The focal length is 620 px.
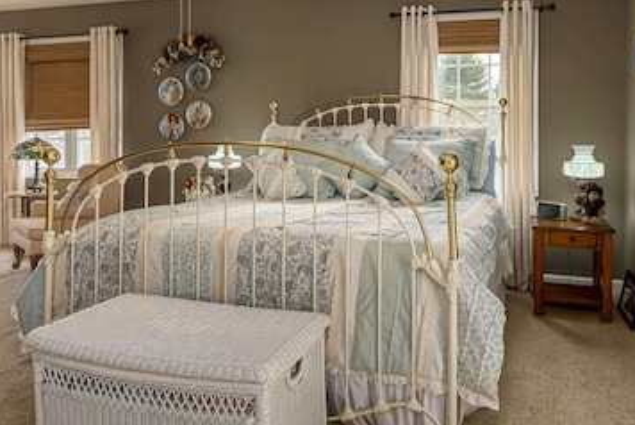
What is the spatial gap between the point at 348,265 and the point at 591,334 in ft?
6.79

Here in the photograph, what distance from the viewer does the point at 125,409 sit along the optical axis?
6.20 feet

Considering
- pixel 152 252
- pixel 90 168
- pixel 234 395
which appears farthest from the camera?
pixel 90 168

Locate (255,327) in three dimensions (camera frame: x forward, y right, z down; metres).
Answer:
(2.08, -0.20, 0.39)

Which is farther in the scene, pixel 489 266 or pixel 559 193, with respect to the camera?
pixel 559 193

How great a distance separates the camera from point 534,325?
384 cm

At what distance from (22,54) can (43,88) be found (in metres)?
0.39

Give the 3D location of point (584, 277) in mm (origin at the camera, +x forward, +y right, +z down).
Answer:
(4721, 2106, 514)

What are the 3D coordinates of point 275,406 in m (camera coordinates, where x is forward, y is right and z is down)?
(1.83, -0.12, 0.57)

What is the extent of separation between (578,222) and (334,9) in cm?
271

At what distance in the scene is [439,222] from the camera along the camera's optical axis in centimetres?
285

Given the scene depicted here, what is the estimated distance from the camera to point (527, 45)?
4.73 meters

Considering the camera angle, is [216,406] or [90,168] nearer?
[216,406]

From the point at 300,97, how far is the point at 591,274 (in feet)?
9.37

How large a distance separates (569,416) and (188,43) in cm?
457

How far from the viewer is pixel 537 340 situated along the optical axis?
11.6ft

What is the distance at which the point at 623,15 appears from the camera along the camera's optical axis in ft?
14.9

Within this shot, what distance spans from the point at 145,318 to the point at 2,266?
439 centimetres

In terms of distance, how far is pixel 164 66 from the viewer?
599 cm

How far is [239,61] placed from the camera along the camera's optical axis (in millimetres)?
5723

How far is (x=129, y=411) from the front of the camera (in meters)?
1.89

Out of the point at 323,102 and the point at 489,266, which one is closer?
the point at 489,266

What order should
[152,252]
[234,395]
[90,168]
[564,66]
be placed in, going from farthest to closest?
[90,168], [564,66], [152,252], [234,395]
